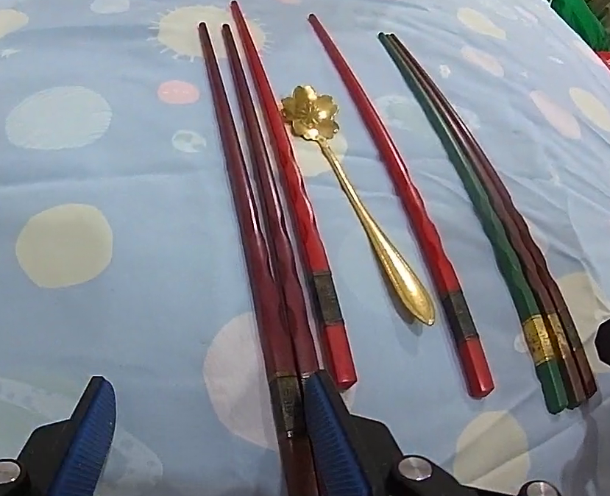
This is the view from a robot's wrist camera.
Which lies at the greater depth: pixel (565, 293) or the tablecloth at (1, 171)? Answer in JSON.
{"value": "pixel (565, 293)"}
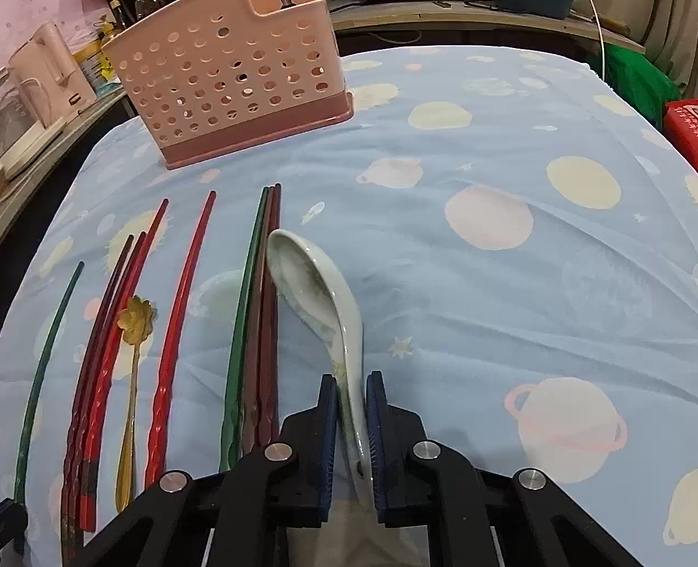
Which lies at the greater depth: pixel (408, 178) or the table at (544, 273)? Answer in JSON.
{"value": "pixel (408, 178)"}
